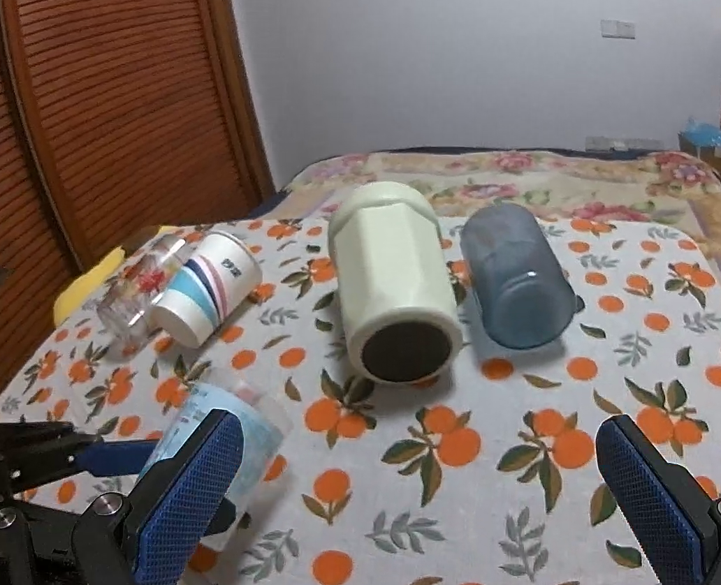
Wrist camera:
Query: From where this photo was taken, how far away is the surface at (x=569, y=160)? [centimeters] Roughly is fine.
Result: 121 centimeters
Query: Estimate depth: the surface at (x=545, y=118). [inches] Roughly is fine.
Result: 74 inches
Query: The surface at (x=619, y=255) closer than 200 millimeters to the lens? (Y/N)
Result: N
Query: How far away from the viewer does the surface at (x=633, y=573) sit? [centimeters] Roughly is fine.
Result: 14 centimeters
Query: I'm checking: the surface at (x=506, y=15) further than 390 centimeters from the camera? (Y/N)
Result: N
